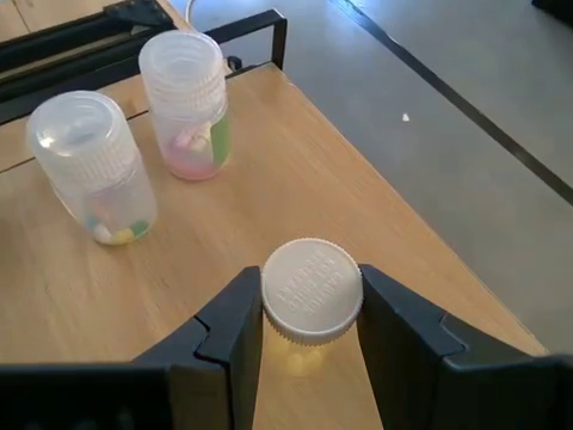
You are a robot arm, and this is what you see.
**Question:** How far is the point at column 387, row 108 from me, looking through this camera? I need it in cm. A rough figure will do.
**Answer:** It's 166 cm away.

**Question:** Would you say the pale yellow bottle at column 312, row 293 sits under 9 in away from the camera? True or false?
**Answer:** True.

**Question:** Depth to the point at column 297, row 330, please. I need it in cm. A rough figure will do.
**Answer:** That's 9 cm.

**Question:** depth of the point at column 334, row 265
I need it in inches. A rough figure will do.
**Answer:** I'd estimate 4 in.

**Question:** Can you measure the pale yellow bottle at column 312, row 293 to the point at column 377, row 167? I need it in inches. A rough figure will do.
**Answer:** My estimate is 57 in.

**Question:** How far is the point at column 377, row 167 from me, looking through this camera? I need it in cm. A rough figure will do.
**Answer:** It's roughly 150 cm from the lens.

